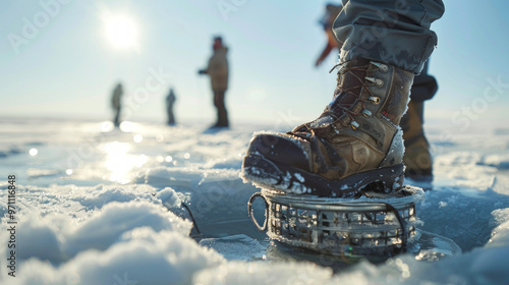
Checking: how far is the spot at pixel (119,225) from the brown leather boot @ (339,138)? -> 419 millimetres.
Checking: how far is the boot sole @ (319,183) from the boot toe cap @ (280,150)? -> 90 millimetres.
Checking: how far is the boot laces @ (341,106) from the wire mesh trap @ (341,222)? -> 245 millimetres.
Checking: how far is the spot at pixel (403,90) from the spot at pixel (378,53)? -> 95 millimetres.
